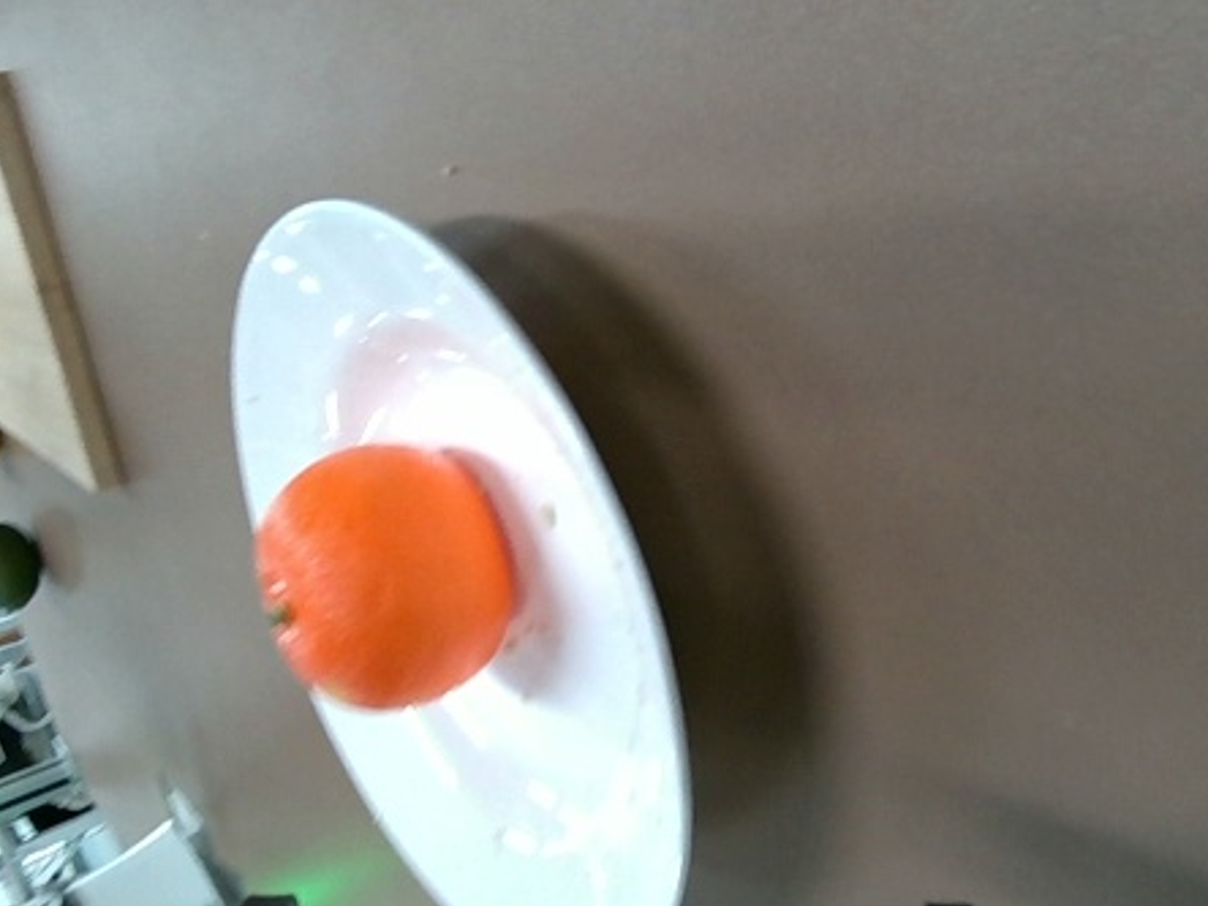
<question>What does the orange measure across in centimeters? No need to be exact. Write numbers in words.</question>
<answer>six centimetres</answer>
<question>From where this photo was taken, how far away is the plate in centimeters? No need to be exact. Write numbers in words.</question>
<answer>twenty-six centimetres</answer>
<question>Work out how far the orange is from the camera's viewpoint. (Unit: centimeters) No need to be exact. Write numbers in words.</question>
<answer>twenty-six centimetres</answer>
